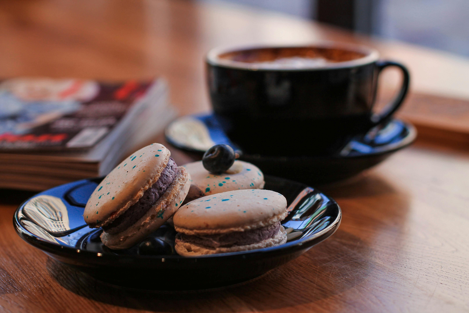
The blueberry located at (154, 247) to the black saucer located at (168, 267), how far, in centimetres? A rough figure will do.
3 centimetres.
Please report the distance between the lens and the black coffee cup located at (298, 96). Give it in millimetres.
423 millimetres.
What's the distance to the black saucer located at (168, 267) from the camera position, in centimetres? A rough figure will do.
29 centimetres.
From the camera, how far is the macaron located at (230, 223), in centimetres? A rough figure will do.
30 centimetres.
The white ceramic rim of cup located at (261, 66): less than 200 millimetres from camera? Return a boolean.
False
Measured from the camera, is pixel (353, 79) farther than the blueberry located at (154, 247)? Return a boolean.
True
